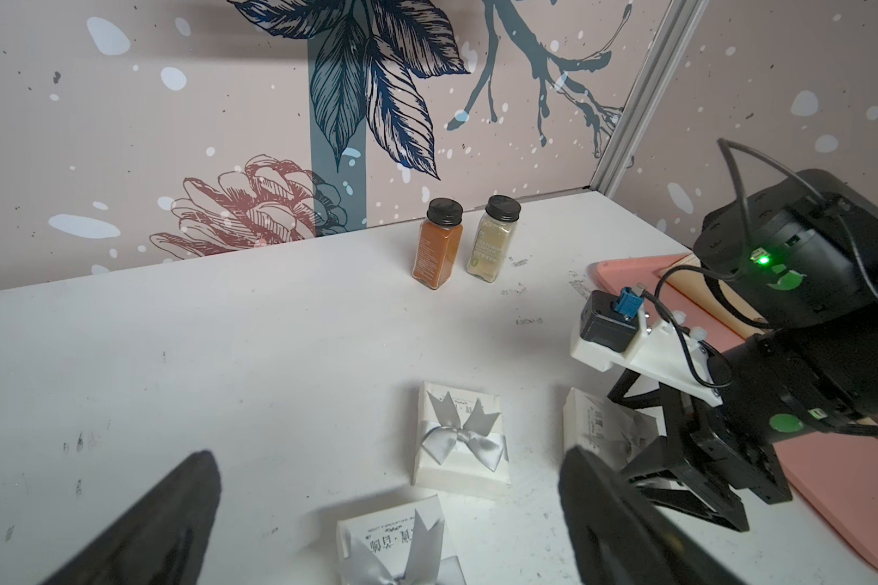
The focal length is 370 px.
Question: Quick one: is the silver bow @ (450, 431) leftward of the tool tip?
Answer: No.

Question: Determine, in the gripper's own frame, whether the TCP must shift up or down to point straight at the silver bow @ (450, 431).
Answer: Down.

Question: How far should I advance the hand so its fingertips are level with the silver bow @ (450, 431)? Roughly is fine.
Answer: About 15 cm.

